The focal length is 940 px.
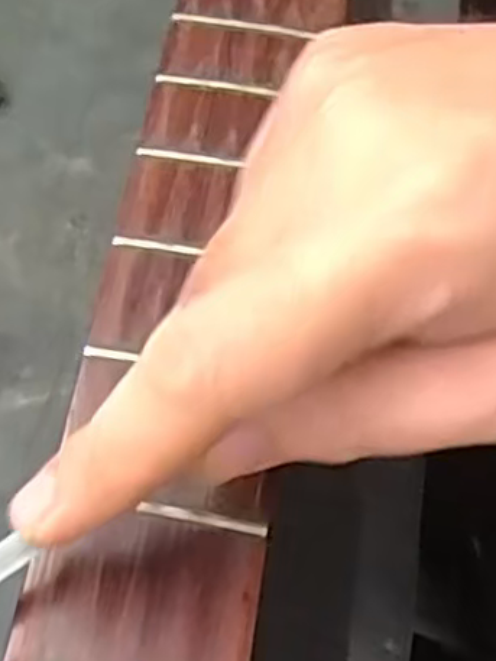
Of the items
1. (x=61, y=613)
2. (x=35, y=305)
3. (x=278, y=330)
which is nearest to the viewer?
(x=278, y=330)

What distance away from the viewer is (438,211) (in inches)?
6.26

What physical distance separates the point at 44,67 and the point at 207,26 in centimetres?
7.9

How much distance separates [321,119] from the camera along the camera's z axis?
176 millimetres

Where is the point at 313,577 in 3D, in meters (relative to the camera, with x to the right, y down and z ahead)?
(0.018, 0.068, 0.253)

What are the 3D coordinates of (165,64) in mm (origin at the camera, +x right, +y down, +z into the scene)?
(-27, -85, 307)

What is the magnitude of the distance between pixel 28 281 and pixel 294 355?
0.165 m

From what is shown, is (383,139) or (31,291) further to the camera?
(31,291)

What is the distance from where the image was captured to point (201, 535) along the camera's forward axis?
20.7cm

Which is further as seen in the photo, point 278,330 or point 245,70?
point 245,70

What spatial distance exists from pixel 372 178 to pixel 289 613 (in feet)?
0.436

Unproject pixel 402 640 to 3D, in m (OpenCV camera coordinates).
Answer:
(0.042, 0.084, 0.251)

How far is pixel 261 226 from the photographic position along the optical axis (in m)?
0.178

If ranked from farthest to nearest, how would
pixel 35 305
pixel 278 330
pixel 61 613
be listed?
pixel 35 305 > pixel 61 613 > pixel 278 330

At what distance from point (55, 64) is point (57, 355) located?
0.444ft

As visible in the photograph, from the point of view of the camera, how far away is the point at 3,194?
32.2cm

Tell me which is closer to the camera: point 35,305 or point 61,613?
point 61,613

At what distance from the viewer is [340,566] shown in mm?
256

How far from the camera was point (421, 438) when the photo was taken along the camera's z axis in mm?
188

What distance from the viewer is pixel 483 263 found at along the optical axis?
16.2 centimetres

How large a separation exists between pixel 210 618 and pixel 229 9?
21.3 cm

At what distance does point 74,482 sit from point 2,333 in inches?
4.97

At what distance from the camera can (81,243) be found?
31.5 cm
